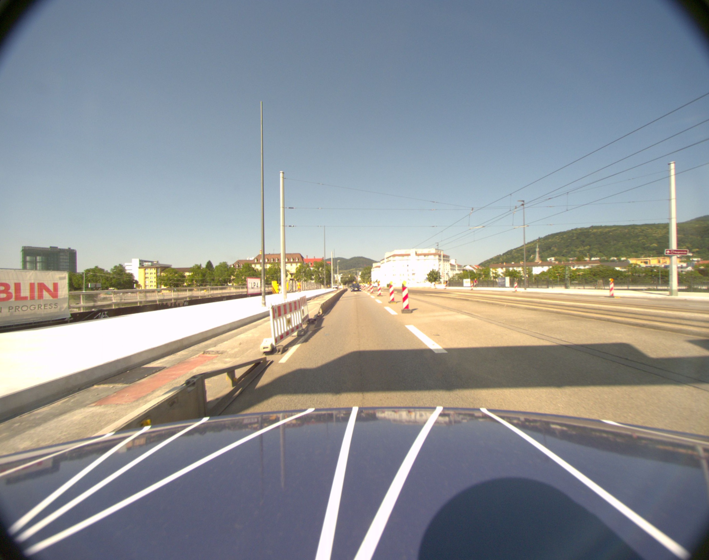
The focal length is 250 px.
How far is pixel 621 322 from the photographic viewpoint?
744cm

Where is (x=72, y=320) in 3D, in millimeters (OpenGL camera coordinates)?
(-10640, -1433, -9350)

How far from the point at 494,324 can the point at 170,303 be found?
1645 cm

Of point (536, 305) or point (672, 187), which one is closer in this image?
point (536, 305)

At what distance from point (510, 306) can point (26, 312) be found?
1838cm

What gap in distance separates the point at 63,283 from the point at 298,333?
9148mm

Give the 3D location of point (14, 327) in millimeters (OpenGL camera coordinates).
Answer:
(-10619, -1394, -7733)

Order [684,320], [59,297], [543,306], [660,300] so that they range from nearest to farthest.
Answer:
[684,320]
[59,297]
[543,306]
[660,300]

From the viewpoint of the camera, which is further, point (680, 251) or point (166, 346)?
point (680, 251)

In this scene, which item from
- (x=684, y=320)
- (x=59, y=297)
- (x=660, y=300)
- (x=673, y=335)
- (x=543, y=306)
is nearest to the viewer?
(x=673, y=335)

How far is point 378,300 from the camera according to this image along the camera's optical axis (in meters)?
19.7

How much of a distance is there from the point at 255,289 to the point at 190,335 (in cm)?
1938

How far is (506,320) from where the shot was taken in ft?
30.3

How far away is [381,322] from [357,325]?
108 cm

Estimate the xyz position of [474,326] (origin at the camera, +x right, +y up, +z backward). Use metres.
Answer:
(3.96, -1.46, -8.30)

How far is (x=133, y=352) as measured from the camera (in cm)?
570

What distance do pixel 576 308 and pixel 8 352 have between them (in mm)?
18136

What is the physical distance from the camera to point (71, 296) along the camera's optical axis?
9.36 meters

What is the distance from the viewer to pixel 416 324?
9.01 meters

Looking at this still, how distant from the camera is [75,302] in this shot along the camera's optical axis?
31.0 ft

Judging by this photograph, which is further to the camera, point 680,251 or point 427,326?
point 680,251

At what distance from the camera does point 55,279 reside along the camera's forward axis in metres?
8.78

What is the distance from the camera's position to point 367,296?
83.6ft
